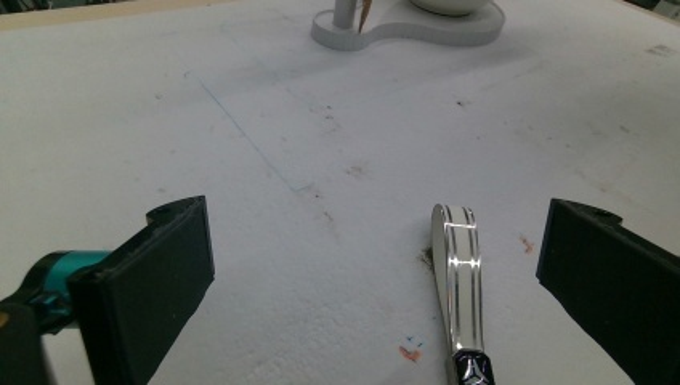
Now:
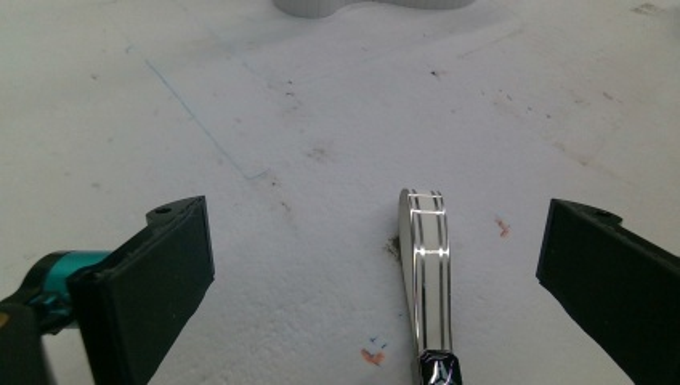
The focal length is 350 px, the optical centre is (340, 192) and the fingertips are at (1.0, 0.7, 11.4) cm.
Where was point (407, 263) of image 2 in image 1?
[440, 271]
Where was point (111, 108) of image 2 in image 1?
[172, 124]
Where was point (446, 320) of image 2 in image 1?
[478, 323]
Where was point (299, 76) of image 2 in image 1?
[337, 102]
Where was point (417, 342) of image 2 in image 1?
[451, 342]
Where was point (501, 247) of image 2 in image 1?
[525, 263]
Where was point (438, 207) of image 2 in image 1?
[469, 222]
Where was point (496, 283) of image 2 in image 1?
[522, 294]
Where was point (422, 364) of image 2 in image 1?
[456, 362]
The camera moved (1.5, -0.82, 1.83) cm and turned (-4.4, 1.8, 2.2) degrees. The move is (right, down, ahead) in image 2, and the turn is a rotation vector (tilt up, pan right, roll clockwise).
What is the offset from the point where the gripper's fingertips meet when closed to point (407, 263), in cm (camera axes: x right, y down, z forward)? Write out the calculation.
In image 1: (440, 271)
Lens distortion: small
Corrected for the turn = (440, 271) rotated by (4.4, -1.8, -2.2) degrees = (429, 239)
Parallax in y = 239 - 263 = -24 px
Pixels from centre = 239 - 192 = 47 px
Depth = (focal length · move down - pixels from centre · move ahead) / parallax = (350 · (-0.82) - 47 · 1.83) / (-24) = (-287 - 86.01) / (-24) = -373.01 / (-24) = 15.5 cm
Right of the camera = (x - centre x) · depth / focal length = (407 - 340) · 15.5 / 350 = 3.0 cm
Down from the camera = (y - centre y) · depth / focal length = (263 - 192) · 15.5 / 350 = 3.1 cm
Offset = (right, down, depth) - fingertips = (3.0, 3.1, 15.5) - (1.0, 0.7, 11.4) = (2.0, 2.4, 4.1) cm
Between the fingers? no
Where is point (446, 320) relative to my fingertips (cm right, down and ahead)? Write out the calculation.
In image 1: (478, 323)
Lens distortion: small
Corrected for the turn = (478, 323) rotated by (4.4, -1.8, -2.2) degrees = (466, 287)
Parallax in y = 287 - 320 = -33 px
Pixels from centre = 287 - 192 = 95 px
Depth = (focal length · move down - pixels from centre · move ahead) / parallax = (350 · (-0.82) - 95 · 1.83) / (-33) = (-287 - 173.85) / (-33) = -460.85 / (-33) = 14.0 cm
Right of the camera = (x - centre x) · depth / focal length = (446 - 340) · 14.0 / 350 = 4.2 cm
Down from the camera = (y - centre y) · depth / focal length = (320 - 192) · 14.0 / 350 = 5.1 cm
Offset = (right, down, depth) - fingertips = (4.2, 5.1, 14.0) - (1.0, 0.7, 11.4) = (3.2, 4.4, 2.6) cm
Between the fingers? no
